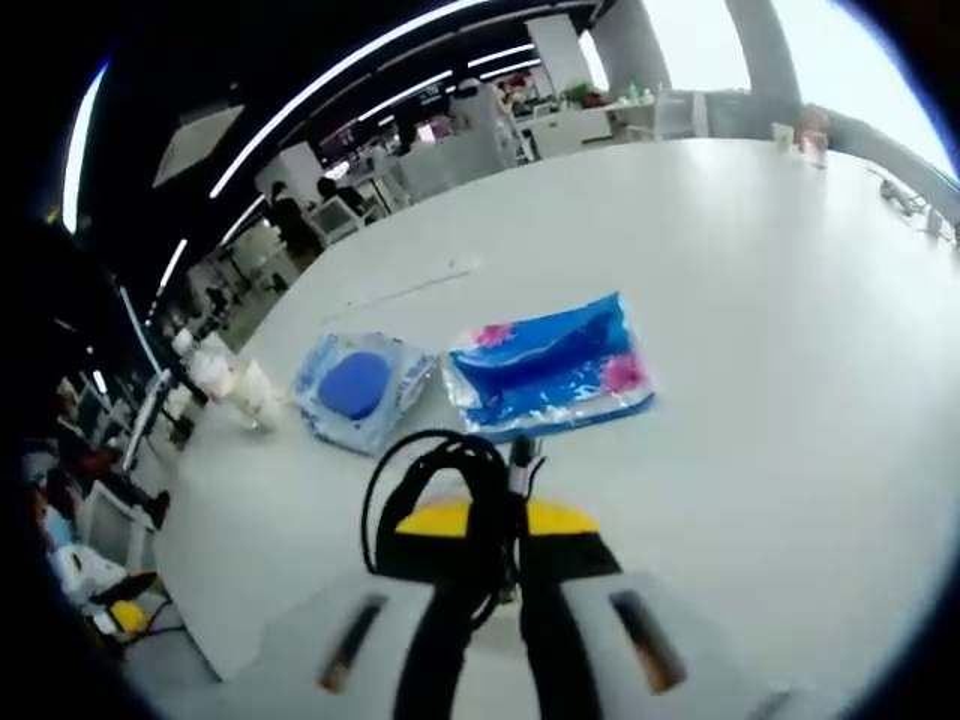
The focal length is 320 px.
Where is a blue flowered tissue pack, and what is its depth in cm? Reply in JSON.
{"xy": [551, 374], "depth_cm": 21.7}
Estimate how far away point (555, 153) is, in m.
2.335
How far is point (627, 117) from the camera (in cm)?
223.3
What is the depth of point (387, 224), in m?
0.863
